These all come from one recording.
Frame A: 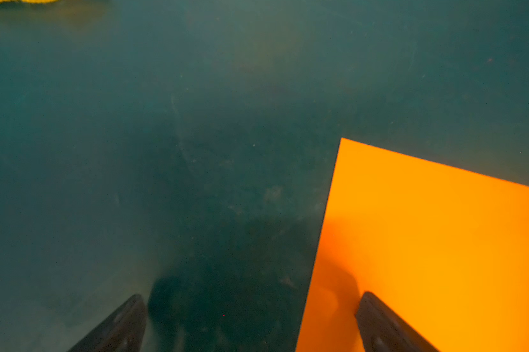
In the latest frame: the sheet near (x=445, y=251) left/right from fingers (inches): 4 to the right
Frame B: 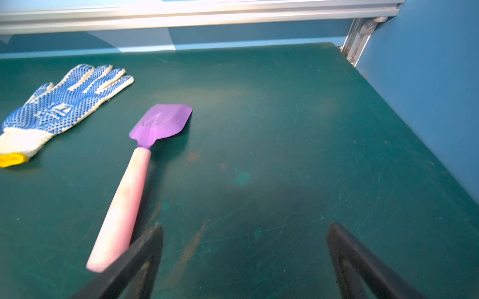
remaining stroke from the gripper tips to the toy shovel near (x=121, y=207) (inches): 2
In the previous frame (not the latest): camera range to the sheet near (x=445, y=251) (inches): 4
